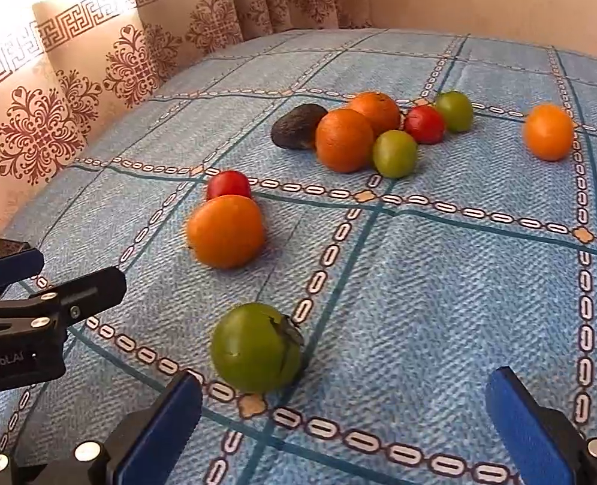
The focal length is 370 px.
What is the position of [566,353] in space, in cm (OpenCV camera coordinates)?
(10.7, 4.4, 11.5)

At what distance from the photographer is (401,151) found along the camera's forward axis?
0.667 feet

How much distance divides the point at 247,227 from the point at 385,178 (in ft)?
0.302

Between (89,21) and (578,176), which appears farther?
(89,21)

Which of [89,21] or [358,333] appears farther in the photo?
[89,21]

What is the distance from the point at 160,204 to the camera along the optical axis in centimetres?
24.6

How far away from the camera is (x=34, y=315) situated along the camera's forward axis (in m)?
0.110

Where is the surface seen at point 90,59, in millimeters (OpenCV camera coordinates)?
(-317, -275, 439)

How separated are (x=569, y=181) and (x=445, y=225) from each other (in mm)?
94

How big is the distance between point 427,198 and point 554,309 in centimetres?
9.2

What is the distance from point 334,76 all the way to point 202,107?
0.137 meters

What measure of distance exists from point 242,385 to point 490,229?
140 mm

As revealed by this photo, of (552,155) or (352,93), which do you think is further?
(352,93)

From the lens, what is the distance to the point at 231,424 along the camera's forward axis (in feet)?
0.432

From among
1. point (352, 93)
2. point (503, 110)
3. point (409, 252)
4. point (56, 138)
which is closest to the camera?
point (409, 252)

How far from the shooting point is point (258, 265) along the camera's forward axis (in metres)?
0.190

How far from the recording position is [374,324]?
0.484ft

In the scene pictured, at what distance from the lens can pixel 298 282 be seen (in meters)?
0.177

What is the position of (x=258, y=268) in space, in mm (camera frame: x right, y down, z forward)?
(-21, 13, 189)

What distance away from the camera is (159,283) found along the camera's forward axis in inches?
7.65

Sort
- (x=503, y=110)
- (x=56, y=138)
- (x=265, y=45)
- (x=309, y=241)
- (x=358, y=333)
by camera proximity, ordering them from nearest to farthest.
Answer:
(x=358, y=333) → (x=309, y=241) → (x=503, y=110) → (x=56, y=138) → (x=265, y=45)

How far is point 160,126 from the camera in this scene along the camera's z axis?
34.7 cm
